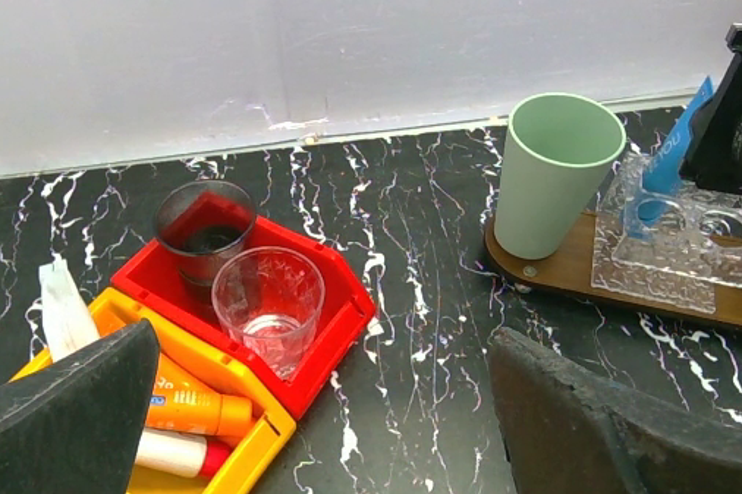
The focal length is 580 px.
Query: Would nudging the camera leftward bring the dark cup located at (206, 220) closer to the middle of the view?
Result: Yes.
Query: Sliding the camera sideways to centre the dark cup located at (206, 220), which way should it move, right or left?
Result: Left.
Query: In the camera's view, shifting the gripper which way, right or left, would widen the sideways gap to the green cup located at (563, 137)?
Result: Left.
